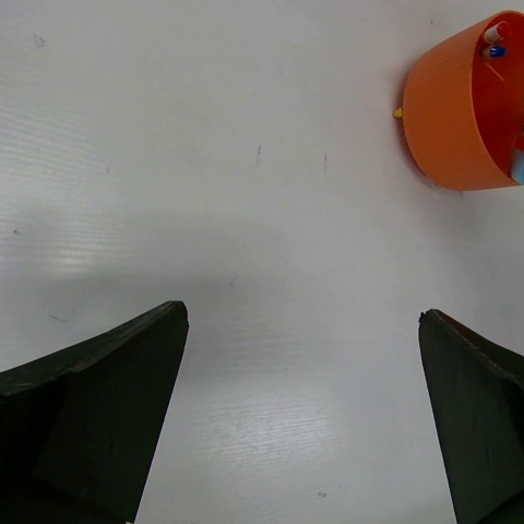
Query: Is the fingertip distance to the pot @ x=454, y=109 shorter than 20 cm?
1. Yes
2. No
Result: 2
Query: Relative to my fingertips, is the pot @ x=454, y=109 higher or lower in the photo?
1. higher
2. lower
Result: 1
